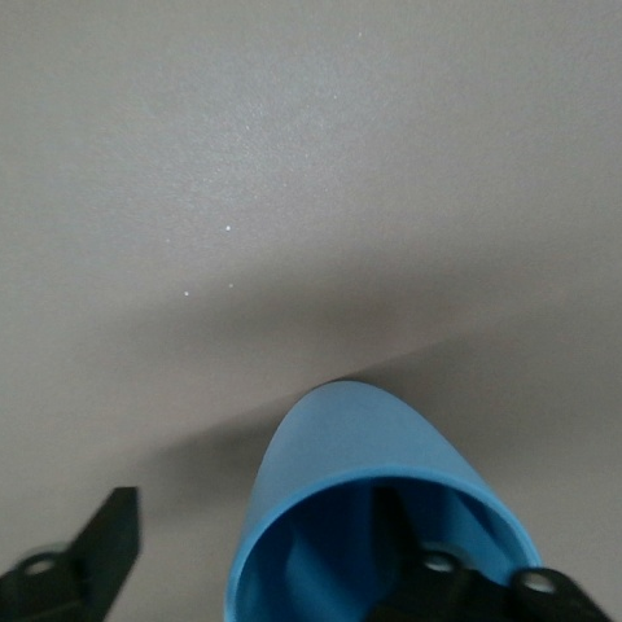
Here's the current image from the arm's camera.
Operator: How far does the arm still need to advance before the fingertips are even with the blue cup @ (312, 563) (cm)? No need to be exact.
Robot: 3
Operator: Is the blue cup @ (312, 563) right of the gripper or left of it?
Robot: right
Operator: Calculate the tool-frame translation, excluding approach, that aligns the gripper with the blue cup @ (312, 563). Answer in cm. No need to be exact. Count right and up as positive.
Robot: (2, -4)
